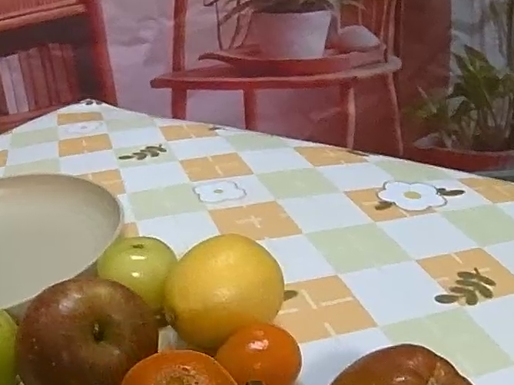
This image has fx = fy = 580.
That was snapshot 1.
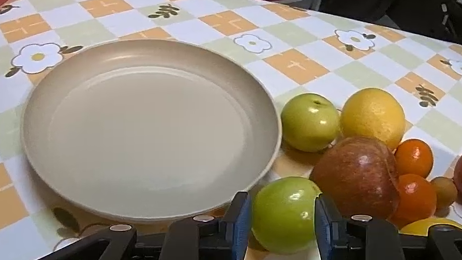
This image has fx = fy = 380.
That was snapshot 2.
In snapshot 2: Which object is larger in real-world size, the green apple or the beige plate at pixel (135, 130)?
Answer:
beige plate
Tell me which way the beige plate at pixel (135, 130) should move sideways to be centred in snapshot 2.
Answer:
right
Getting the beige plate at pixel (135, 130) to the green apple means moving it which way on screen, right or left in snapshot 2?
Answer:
right
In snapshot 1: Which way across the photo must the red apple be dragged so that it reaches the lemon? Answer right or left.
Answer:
right
